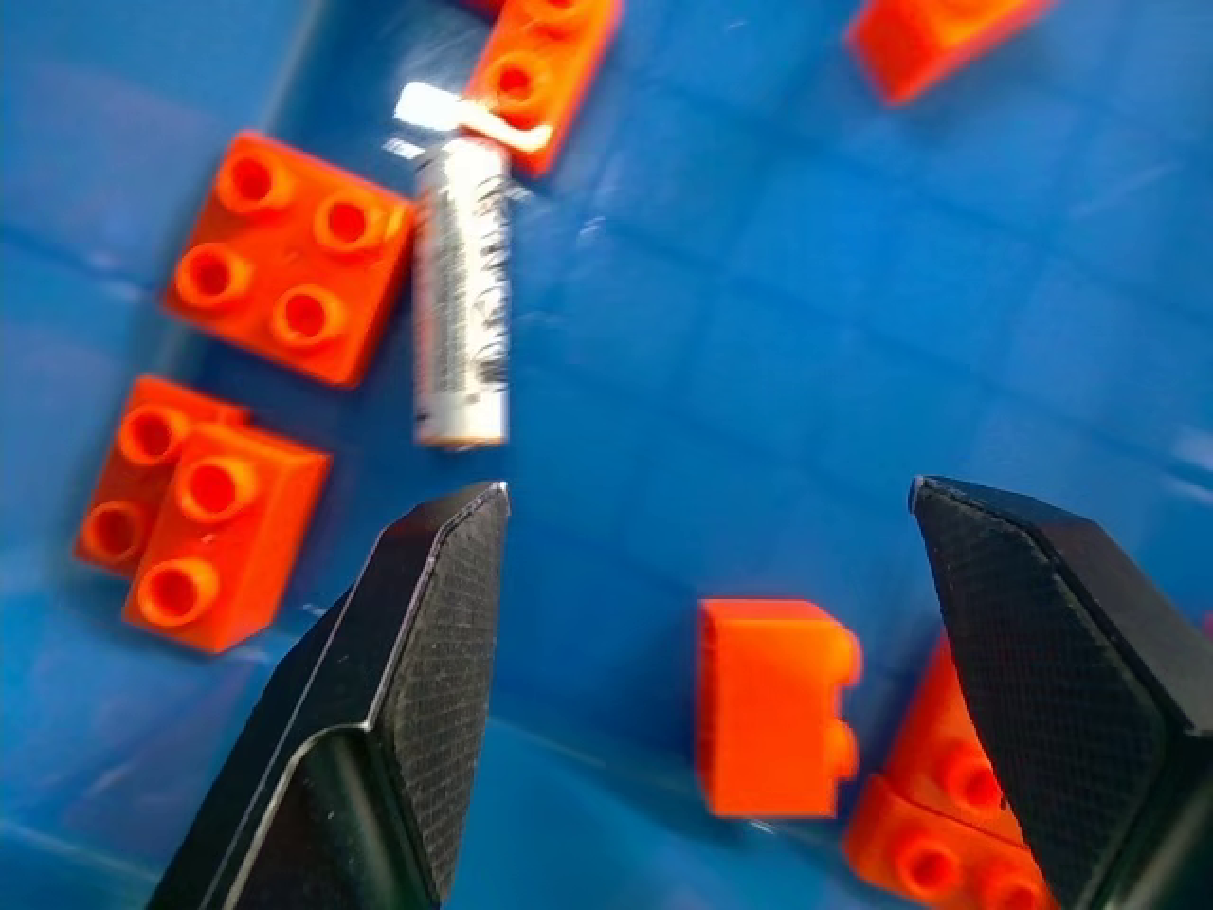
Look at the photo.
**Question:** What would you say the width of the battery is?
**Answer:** 15 mm

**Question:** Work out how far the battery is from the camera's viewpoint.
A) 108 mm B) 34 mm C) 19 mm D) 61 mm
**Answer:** A

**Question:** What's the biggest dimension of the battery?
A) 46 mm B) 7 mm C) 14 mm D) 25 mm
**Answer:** A

